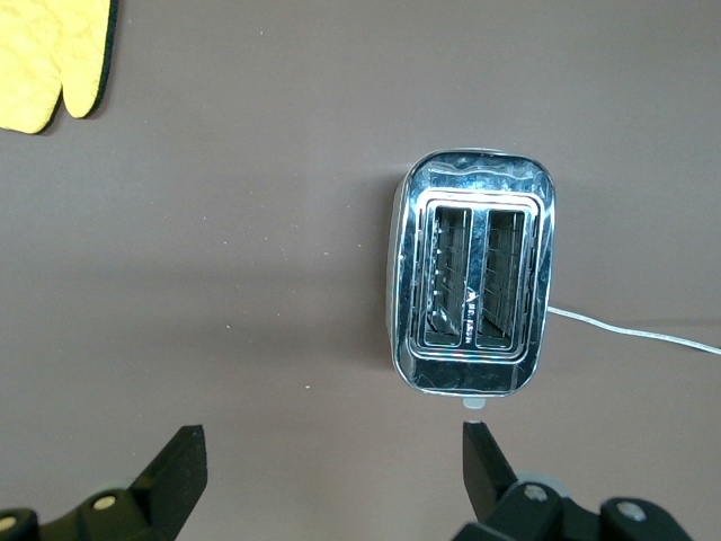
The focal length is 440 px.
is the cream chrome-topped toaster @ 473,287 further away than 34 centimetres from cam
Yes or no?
Yes.
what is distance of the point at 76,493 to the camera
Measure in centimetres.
65.5 centimetres.
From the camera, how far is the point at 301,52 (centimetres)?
57.7 centimetres.
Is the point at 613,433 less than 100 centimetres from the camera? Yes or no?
Yes.
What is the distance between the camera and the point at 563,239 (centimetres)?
60.2 centimetres.
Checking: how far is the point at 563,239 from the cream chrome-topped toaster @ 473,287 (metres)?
0.247 metres.
